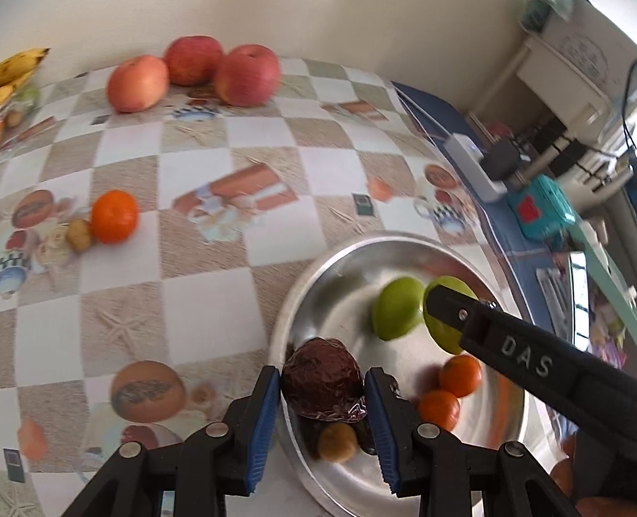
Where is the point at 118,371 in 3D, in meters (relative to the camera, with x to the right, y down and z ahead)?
(-0.127, 0.067, 0.146)

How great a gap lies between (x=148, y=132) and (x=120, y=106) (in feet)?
0.197

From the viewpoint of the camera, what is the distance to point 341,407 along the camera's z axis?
4.08 inches

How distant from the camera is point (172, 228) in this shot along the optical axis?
0.673 ft

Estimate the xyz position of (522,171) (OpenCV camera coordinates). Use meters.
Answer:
(0.407, -0.190, 0.478)

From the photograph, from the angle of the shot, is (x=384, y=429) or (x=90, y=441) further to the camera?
(x=90, y=441)

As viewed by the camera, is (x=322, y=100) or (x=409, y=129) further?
(x=409, y=129)

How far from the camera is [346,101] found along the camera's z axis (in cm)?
38.1

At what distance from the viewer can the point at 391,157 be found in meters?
0.319

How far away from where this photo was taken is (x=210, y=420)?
152 millimetres

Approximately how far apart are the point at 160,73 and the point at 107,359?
28.1 centimetres

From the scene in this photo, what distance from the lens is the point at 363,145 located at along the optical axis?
313mm

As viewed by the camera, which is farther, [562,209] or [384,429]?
[562,209]

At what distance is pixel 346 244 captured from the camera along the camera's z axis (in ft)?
0.678

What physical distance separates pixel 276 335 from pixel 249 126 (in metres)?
0.221

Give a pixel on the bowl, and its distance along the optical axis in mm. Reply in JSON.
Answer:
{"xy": [410, 511], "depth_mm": 138}

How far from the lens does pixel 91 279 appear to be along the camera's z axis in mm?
166

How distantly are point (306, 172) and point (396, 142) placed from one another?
146 millimetres
